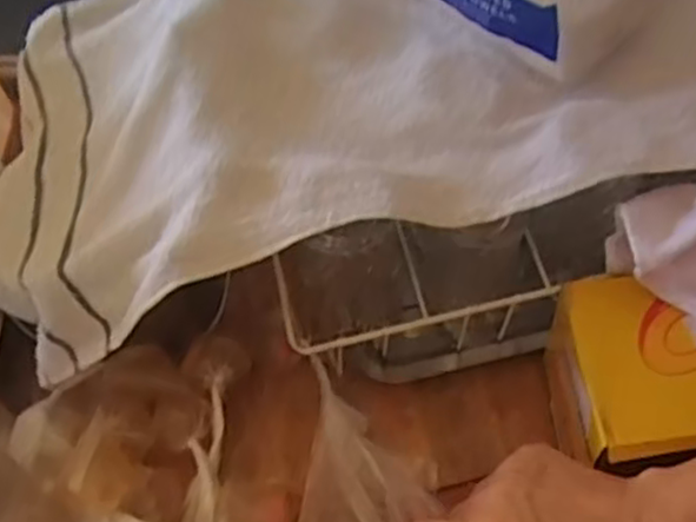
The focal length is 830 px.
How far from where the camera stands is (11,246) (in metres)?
0.528

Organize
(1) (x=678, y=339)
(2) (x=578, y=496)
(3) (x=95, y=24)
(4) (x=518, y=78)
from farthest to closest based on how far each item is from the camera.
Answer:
(3) (x=95, y=24) > (4) (x=518, y=78) > (1) (x=678, y=339) > (2) (x=578, y=496)

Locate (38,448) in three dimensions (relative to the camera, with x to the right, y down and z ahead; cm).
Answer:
(-18.9, 11.4, 53.0)

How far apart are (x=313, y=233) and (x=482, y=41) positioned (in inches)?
7.36

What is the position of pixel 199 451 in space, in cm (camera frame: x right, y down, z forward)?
(-9.6, 12.4, 55.9)

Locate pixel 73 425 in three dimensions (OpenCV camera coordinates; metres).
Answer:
(-0.177, 0.106, 0.558)

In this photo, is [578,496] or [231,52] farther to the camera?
[231,52]

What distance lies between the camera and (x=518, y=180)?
49.9cm

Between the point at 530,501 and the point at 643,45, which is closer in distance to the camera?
the point at 530,501

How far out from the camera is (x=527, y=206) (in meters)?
0.487

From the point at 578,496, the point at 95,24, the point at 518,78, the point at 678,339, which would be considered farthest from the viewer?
the point at 95,24

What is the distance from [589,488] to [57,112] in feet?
1.388

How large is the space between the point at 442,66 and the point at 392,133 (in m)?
0.059

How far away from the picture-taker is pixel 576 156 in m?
0.488

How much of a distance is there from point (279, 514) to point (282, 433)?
0.062 meters

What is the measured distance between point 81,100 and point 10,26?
1.167m

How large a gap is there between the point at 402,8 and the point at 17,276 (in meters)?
0.313

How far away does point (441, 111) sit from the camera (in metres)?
0.520

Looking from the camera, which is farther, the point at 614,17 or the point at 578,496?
the point at 614,17

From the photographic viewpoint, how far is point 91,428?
0.541 metres

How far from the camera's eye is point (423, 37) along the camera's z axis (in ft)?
1.868

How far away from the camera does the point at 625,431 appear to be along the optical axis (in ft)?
1.502

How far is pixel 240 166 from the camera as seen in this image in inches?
19.42
